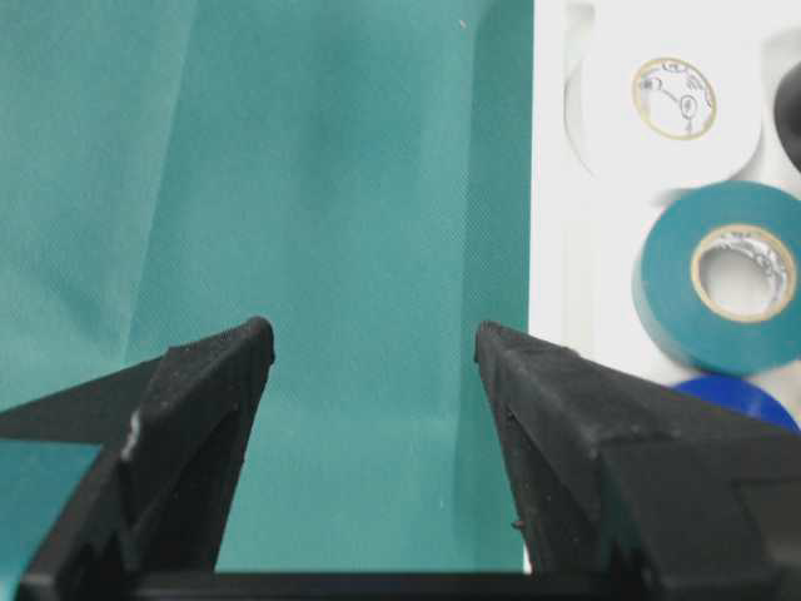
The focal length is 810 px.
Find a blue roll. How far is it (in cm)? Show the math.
Location: (746, 218)
Opposite edges: (716, 184), (716, 371)
Size in the image = 371 − 184 = 187 px
Physical size ≈ 7.0 cm
Distance = focal length × physical size ÷ size in the image = 810 × 7.0 ÷ 187 = 30.3 cm
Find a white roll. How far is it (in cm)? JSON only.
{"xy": [663, 93], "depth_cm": 33.7}
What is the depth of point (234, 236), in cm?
28.9
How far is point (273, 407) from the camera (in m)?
0.277
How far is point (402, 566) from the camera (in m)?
0.273
